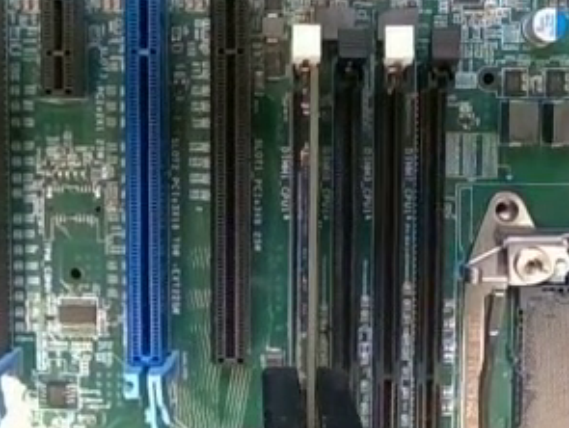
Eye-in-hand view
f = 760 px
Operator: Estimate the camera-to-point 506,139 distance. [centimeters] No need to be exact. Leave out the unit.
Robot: 19
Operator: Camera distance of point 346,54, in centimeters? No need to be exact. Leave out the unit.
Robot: 17
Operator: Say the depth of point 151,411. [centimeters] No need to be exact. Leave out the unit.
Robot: 18
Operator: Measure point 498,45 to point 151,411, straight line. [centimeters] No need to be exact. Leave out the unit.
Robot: 12
